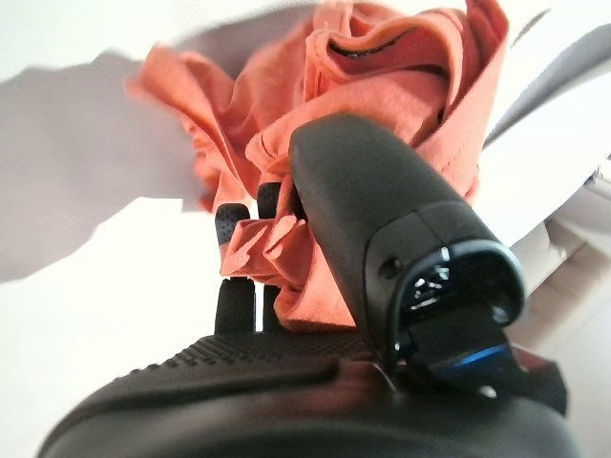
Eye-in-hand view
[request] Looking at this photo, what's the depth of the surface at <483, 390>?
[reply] Looks like 4.7 centimeters.
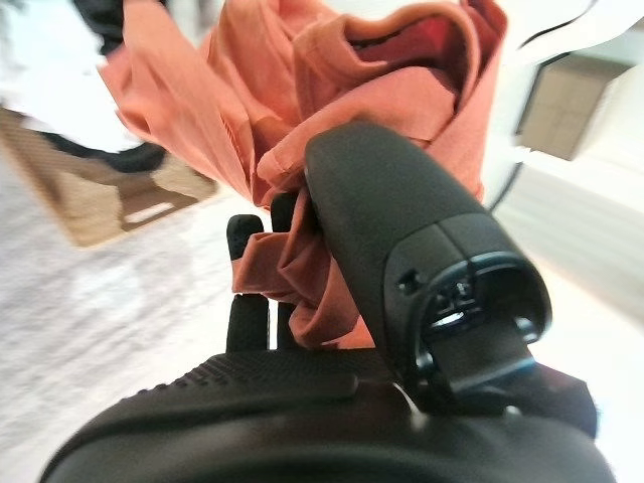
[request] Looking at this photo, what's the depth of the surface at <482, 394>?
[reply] Looks like 4.7 centimeters.
